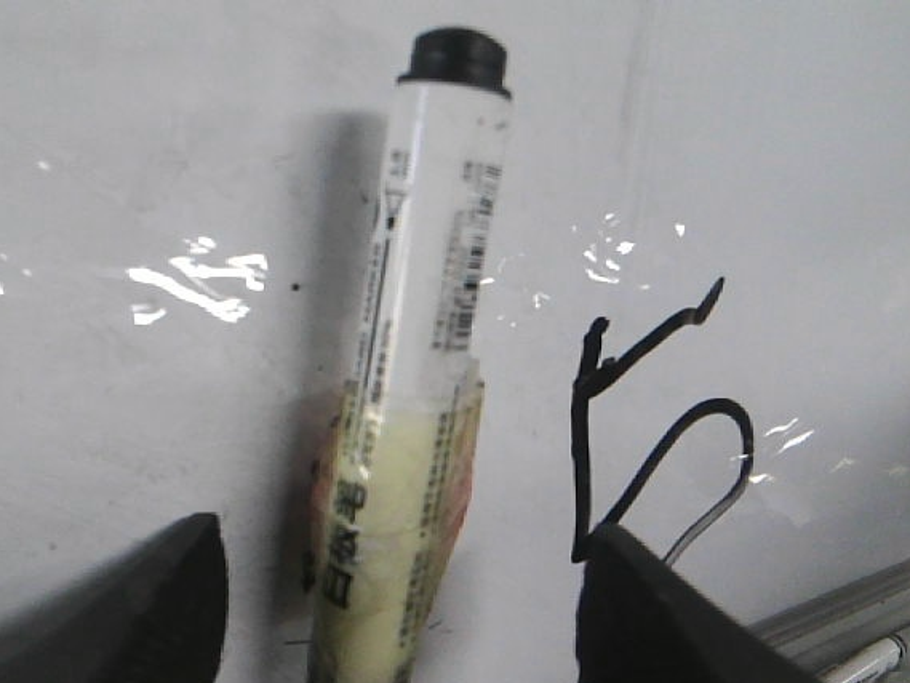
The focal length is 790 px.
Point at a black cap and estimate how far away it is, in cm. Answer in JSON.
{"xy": [451, 55], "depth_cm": 9.9}
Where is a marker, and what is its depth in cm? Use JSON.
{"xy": [394, 475], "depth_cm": 10.9}
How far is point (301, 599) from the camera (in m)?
0.139
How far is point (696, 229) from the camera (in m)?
0.167
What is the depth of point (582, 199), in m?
0.150
